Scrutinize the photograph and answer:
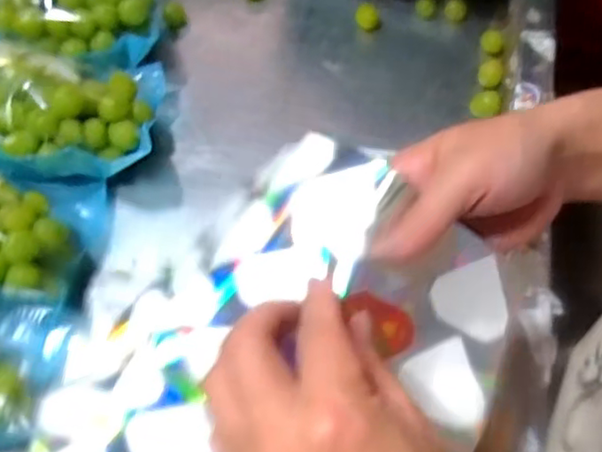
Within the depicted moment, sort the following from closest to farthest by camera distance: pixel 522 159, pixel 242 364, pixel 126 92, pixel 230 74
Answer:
pixel 242 364 < pixel 522 159 < pixel 126 92 < pixel 230 74

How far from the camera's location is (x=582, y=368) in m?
0.30

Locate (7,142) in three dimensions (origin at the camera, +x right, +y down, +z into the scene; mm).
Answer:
(-251, -72, 548)

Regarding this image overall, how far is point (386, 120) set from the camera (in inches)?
24.15

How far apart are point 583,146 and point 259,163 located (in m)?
0.37

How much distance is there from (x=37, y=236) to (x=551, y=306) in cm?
39.4

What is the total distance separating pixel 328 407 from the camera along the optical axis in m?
0.20

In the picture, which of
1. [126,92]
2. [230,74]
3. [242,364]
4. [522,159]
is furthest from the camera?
[230,74]

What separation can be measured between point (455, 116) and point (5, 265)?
1.413 feet

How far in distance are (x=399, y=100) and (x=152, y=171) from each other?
255 mm

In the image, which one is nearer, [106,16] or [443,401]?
[443,401]

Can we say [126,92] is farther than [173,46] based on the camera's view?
No

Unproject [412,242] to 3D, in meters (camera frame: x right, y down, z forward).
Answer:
(0.048, 0.007, 0.259)

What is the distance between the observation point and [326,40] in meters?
0.67

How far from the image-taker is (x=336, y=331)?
22.4cm

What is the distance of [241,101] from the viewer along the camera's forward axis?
0.63m

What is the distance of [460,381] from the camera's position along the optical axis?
0.945 ft

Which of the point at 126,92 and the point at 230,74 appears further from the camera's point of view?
the point at 230,74

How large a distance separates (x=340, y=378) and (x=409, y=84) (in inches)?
19.34

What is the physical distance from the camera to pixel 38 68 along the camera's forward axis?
557 millimetres

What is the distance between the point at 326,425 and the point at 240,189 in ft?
1.39

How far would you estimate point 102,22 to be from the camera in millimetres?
632

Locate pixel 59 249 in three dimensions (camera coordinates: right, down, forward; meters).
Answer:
(-0.197, 0.019, 0.521)
